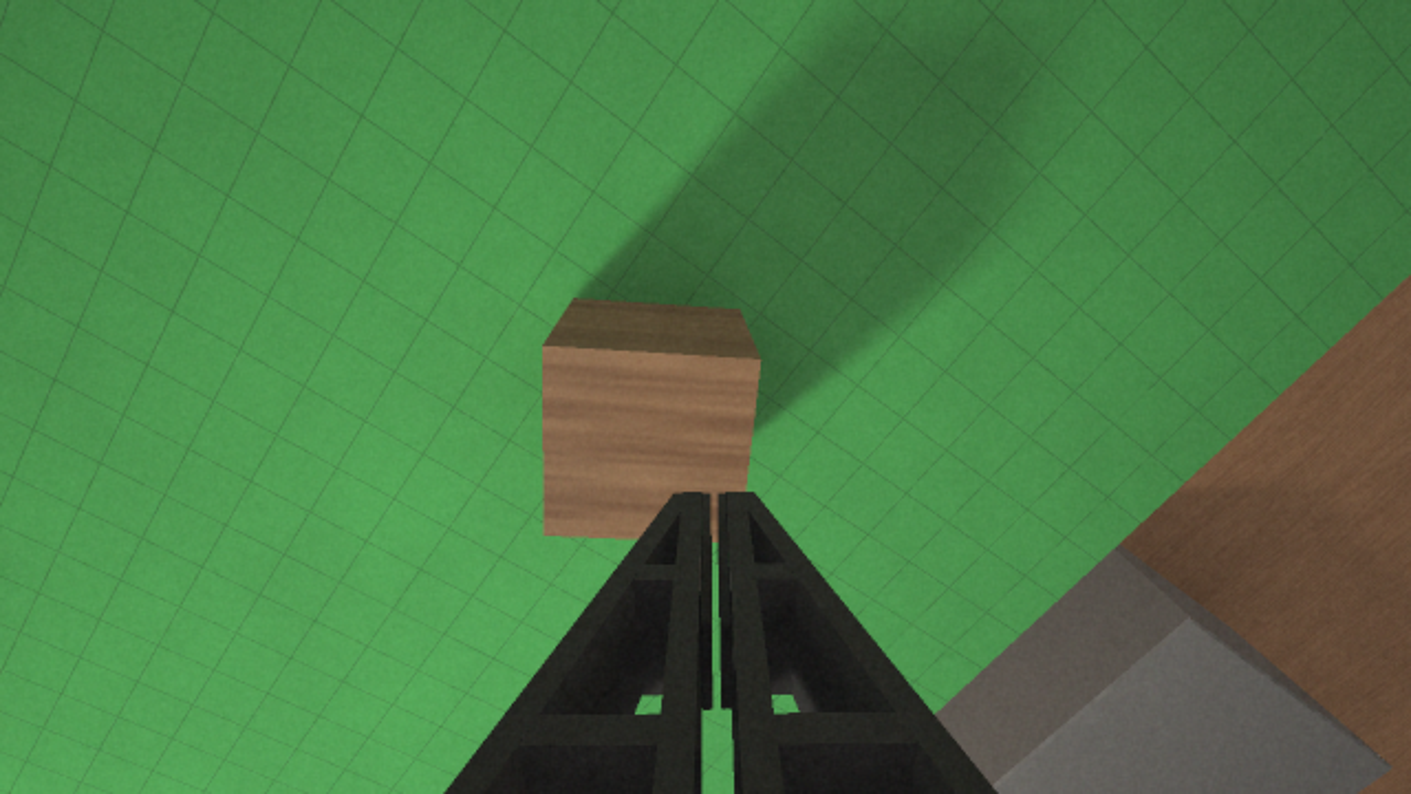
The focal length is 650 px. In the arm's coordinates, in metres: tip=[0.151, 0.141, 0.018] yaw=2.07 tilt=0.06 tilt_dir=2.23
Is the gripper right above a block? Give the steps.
Block: at (642, 413)
Going straight down, the gripper lands at: (702, 423)
Offset right in the picture ≈ -0.014 m
Offset up in the picture ≈ 0.003 m
Picture right, in the arm's axes = (cos(yaw), sin(yaw)) = (cos(2.07), sin(2.07)) = (-0.479, 0.878)
Picture up, in the arm's axes = (-sin(yaw), cos(yaw)) = (-0.878, -0.479)
Move = offset right × picture right + offset up × picture up = -0.014 × (-0.479, 0.878) + 0.003 × (-0.878, -0.479) = (0.004, -0.014) m
Goal = tip + move = (0.151, 0.141) + (0.004, -0.014) = (0.155, 0.127) m
Distance to move = √(0.004² + (-0.014)²) = 0.015 m
Lined up (within 0.02 m)? 0.015 < 0.02, so yes
